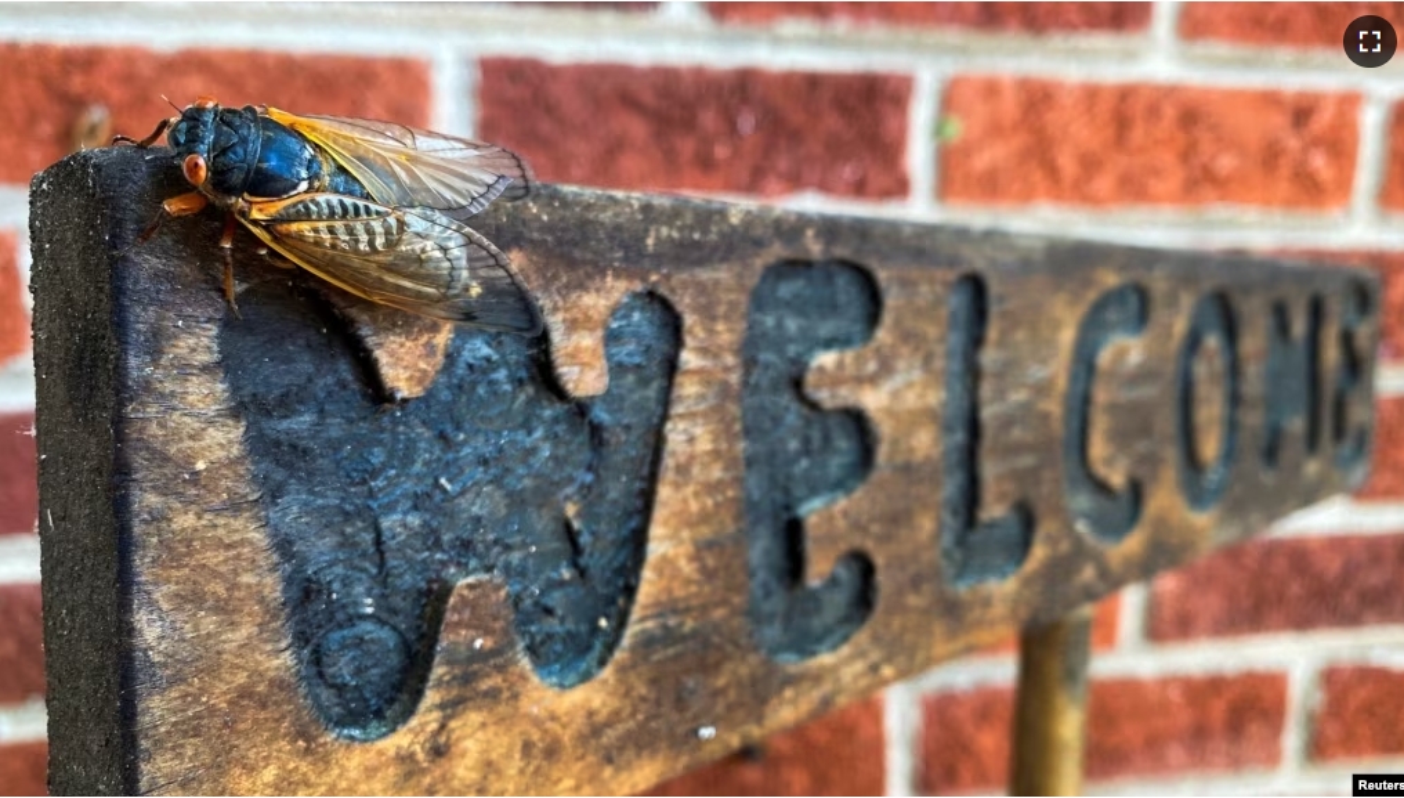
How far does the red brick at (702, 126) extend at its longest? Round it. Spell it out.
Eight inches
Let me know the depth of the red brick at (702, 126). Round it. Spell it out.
Twenty-four inches
